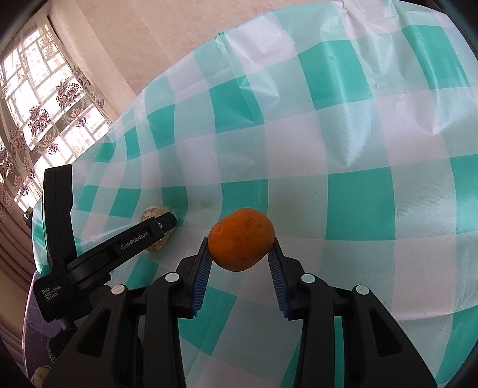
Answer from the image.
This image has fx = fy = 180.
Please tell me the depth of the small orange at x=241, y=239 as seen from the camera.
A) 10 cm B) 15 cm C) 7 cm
A) 10 cm
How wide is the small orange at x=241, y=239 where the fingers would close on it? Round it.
4 cm
